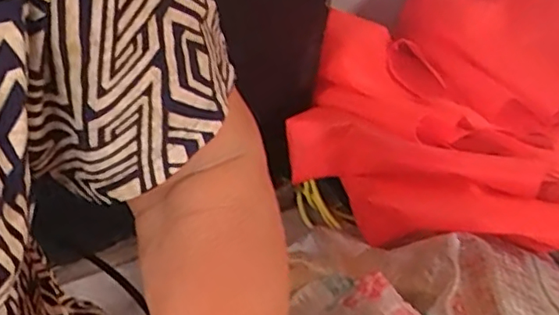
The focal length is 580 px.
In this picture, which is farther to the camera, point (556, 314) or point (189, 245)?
point (556, 314)

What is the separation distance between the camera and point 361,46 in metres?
0.847

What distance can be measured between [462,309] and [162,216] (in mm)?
435

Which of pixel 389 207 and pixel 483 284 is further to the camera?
pixel 389 207

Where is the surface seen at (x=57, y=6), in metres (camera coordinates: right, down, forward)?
(-0.079, -0.054, 0.210)

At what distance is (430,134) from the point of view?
70.9cm

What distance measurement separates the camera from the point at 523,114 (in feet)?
2.920

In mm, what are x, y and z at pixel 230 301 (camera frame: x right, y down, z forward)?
(-22, 65, 266)

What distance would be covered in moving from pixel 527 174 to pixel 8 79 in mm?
643

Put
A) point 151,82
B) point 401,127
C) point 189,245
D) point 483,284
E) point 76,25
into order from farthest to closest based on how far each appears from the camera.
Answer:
1. point 401,127
2. point 483,284
3. point 189,245
4. point 151,82
5. point 76,25

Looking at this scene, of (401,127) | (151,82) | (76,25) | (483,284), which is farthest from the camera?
(401,127)

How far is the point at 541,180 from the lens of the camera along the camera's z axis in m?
0.710

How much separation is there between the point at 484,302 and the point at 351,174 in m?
0.240

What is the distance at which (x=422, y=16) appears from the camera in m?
1.009

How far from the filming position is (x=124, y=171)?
26.7 centimetres

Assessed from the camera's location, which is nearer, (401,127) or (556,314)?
(556,314)

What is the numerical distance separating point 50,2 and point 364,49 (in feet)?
2.254

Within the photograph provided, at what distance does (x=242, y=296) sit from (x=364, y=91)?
559 millimetres

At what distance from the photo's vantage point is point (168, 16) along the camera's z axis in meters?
0.238

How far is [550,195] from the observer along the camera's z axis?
0.739 metres

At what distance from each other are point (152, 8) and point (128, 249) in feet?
1.971

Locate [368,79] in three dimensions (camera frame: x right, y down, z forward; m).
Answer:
(0.129, -0.112, 0.831)

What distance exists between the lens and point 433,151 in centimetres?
71.0
